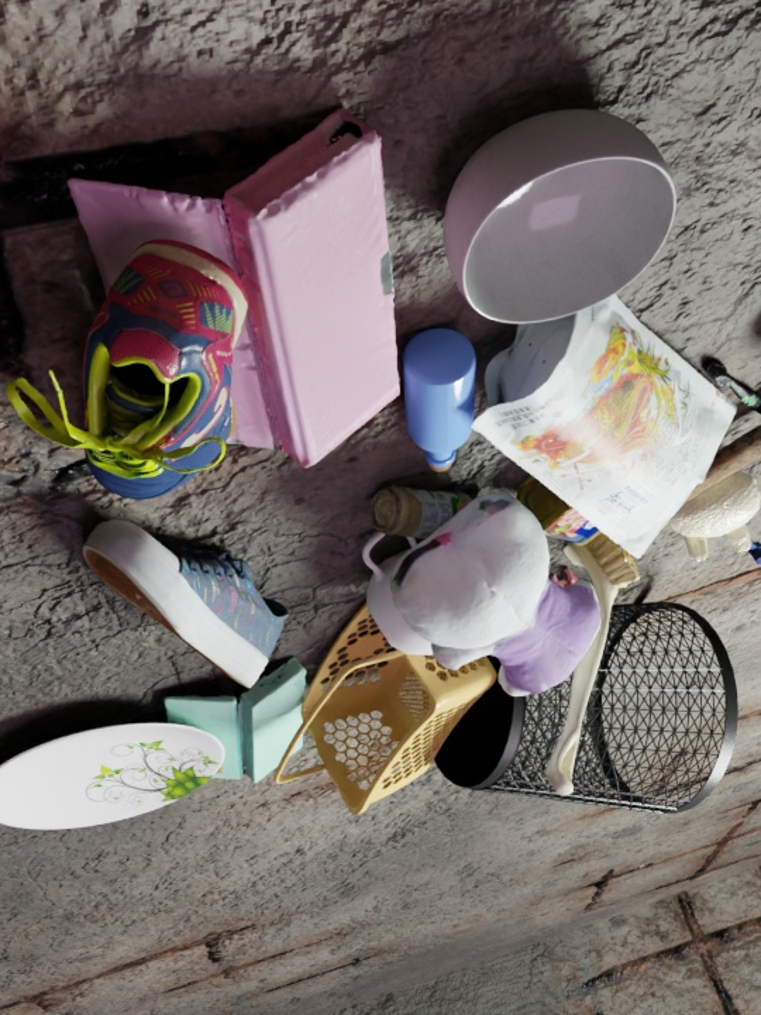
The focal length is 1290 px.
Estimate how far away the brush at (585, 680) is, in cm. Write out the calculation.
Opposite edges: (592, 539), (570, 794)
Physical span across the view ~ 22.2 cm
Span in pixels = sqrt((592 - 570)**2 + (794 - 539)**2) = 256 px
Depth = focal length * physical span / span in pixels = 1290 * 22.2 / 256 = 111.9 cm
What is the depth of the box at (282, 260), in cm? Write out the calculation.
Opposite edges: (237, 183), (312, 466)
Physical span across the view ~ 16.8 cm
Span in pixels = sqrt((312 - 237)**2 + (466 - 183)**2) = 293 px
Depth = focal length * physical span / span in pixels = 1290 * 16.8 / 293 = 74.0 cm
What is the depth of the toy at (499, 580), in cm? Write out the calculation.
Opposite edges: (431, 534), (554, 687)
Physical span across the view ~ 15.6 cm
Span in pixels = sqrt((554 - 431)**2 + (687 - 534)**2) = 196 px
Depth = focal length * physical span / span in pixels = 1290 * 15.6 / 196 = 102.7 cm
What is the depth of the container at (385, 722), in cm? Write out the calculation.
Opposite edges: (363, 607), (286, 783)
Physical span across the view ~ 17.6 cm
Span in pixels = sqrt((363 - 286)**2 + (783 - 607)**2) = 192 px
Depth = focal length * physical span / span in pixels = 1290 * 17.6 / 192 = 118.3 cm
